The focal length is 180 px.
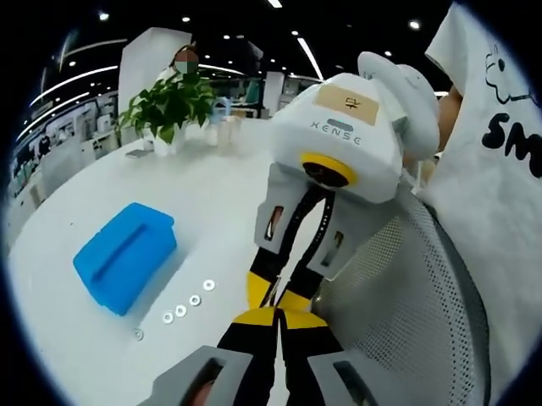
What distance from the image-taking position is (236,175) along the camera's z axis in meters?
0.470

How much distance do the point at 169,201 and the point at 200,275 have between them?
0.214 metres

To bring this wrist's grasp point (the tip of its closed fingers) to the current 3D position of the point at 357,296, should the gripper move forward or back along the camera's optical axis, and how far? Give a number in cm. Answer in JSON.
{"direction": "forward", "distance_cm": 8.1}

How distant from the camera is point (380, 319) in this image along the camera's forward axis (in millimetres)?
150

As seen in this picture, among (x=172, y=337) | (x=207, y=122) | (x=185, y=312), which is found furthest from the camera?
(x=207, y=122)

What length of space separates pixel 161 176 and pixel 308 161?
517 millimetres

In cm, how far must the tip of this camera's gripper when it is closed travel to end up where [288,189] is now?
8.0

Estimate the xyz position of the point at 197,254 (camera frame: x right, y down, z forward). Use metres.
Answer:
(-0.129, 0.054, 0.253)

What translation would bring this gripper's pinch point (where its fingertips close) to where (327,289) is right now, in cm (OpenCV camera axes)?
(6.4, 4.5, 12.8)

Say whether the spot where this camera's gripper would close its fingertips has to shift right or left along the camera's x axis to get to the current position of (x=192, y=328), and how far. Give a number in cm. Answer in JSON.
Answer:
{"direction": "left", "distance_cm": 10.8}

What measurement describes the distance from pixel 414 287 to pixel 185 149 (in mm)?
800

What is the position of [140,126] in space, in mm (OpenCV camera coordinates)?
(-472, -312, 400)

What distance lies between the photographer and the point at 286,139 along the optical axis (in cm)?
6.7

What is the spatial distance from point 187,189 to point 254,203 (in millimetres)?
174

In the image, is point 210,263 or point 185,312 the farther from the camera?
point 210,263

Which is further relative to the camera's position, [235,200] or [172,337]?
[235,200]

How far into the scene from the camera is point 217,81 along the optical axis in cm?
390.5

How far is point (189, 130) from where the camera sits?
0.889m

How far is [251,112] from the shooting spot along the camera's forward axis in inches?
89.87

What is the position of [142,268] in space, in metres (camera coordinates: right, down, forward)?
(-0.184, 0.065, 0.180)

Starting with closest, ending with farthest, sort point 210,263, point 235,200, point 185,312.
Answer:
point 185,312 < point 210,263 < point 235,200

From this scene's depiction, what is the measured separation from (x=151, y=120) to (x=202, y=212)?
423 mm

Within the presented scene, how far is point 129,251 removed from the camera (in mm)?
220

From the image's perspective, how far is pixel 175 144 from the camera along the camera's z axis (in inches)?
21.66

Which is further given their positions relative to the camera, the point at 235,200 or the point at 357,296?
the point at 235,200

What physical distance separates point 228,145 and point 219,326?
1.810 ft

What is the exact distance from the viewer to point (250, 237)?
0.982 feet
